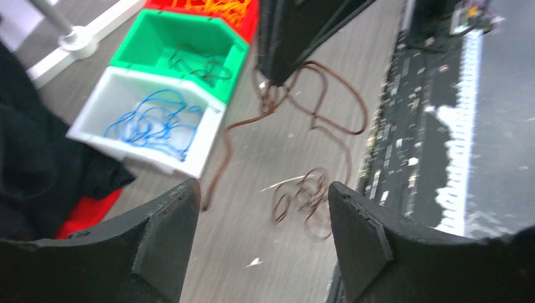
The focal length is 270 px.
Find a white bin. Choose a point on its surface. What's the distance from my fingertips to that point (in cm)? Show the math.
Where the fingertips would meet: at (262, 185), depth: about 14.9 cm
White bin: at (125, 86), depth: about 42.2 cm
Ahead = object depth - fingertip depth = 42.2 - 14.9 = 27.3 cm
Right of the fingertips: about -21.9 cm
Down from the fingertips: about -12.1 cm
Distance = sqrt(ahead^2 + right^2 + down^2) = sqrt(27.3^2 + (-21.9)^2 + (-12.1)^2) = 37.0 cm
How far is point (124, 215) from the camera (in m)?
0.095
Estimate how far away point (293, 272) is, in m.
0.351
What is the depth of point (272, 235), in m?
0.370
